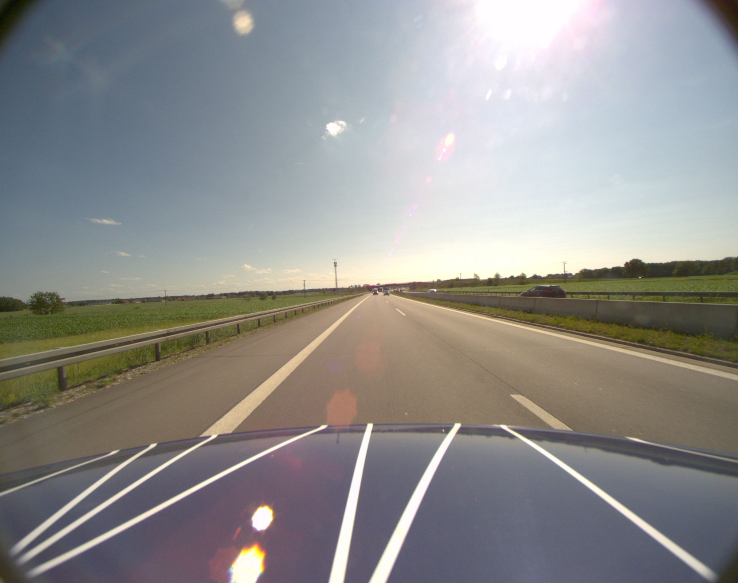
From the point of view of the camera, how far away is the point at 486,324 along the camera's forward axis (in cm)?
1175

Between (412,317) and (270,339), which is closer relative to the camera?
(270,339)

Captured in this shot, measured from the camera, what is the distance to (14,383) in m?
3.73

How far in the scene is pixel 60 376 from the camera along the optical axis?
4.27 m

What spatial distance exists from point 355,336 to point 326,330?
2073 mm

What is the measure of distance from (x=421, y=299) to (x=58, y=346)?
39170mm

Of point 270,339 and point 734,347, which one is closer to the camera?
point 734,347

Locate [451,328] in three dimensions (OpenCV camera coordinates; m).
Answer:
(3.33, 1.40, 10.59)

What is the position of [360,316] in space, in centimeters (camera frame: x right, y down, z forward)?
(-64, 143, 1708)

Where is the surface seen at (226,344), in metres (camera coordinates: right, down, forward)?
(-4.83, 1.69, 8.70)

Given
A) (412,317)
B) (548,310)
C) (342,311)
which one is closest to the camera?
(548,310)

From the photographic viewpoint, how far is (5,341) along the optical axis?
29.5 m

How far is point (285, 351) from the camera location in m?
7.47

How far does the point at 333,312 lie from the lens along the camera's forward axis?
809 inches

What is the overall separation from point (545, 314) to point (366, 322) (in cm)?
833

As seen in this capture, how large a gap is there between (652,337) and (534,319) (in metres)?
4.48

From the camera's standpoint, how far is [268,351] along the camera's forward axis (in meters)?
7.62

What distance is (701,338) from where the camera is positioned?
612 cm

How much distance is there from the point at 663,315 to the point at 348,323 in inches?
437

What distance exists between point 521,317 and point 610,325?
13.3 feet

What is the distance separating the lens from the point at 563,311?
1082cm

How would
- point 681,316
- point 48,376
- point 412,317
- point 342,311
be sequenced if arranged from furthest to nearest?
point 342,311
point 412,317
point 681,316
point 48,376

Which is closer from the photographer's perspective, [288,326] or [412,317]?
[288,326]
